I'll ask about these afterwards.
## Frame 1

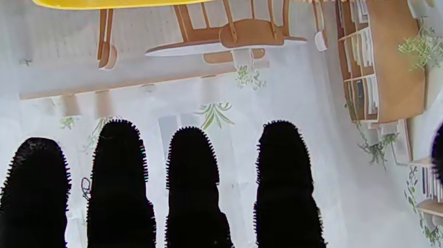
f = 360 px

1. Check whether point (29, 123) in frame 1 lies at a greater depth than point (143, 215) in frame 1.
yes
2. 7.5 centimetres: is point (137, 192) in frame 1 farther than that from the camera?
yes
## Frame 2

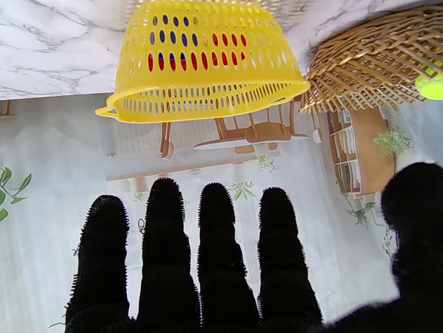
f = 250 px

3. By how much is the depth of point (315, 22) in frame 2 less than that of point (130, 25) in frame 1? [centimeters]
41.5 centimetres
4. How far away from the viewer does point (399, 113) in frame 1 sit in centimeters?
105.6 centimetres
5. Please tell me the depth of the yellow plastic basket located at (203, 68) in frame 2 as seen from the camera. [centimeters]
16.2 centimetres
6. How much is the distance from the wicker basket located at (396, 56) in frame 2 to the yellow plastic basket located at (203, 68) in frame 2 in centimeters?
19.7 centimetres
